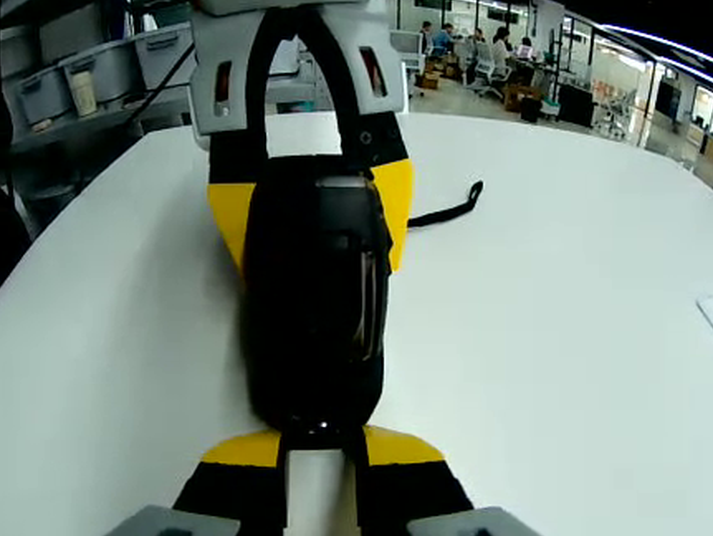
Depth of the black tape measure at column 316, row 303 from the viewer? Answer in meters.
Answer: approximately 0.091 m
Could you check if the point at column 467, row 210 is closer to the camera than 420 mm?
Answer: yep
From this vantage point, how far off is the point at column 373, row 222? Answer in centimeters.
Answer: approximately 9.7 cm
